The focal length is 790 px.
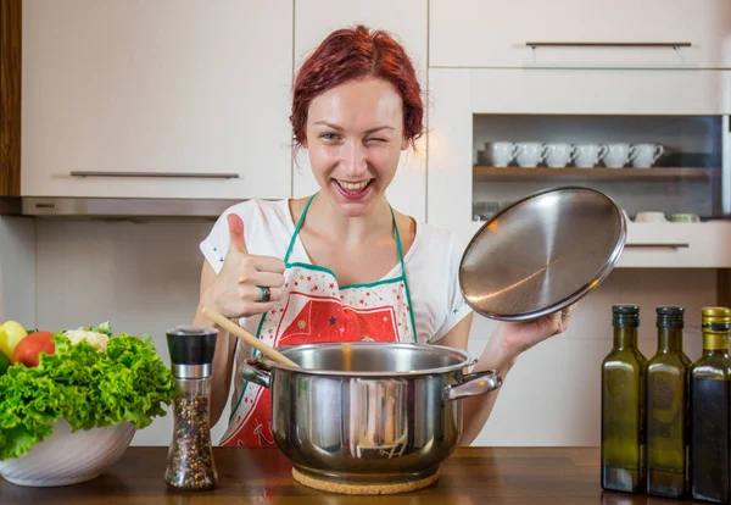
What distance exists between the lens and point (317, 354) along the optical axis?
40.8 inches

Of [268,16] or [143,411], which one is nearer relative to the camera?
[143,411]

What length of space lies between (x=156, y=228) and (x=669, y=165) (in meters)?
1.48

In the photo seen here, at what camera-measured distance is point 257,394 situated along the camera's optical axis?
4.46 ft

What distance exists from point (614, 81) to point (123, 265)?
149cm

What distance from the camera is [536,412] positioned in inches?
93.5

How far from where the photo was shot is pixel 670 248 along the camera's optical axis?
2.08 m

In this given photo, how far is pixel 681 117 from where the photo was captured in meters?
2.10

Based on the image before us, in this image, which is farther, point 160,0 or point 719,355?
point 160,0

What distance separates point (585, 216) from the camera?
99 cm

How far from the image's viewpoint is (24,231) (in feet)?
7.48

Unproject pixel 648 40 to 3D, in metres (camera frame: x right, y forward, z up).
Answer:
(0.74, 2.04, 0.55)

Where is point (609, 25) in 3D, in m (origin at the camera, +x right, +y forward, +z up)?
(0.63, 2.04, 0.59)

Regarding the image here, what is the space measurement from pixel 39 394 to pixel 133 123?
1306mm

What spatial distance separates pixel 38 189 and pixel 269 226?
88 cm

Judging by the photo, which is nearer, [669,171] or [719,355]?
[719,355]

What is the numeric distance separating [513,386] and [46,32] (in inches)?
64.1

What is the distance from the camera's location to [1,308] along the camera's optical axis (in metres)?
2.13

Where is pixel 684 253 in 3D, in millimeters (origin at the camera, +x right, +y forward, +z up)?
(840, 2074, -2)

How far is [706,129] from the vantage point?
2098mm

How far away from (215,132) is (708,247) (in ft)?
4.35
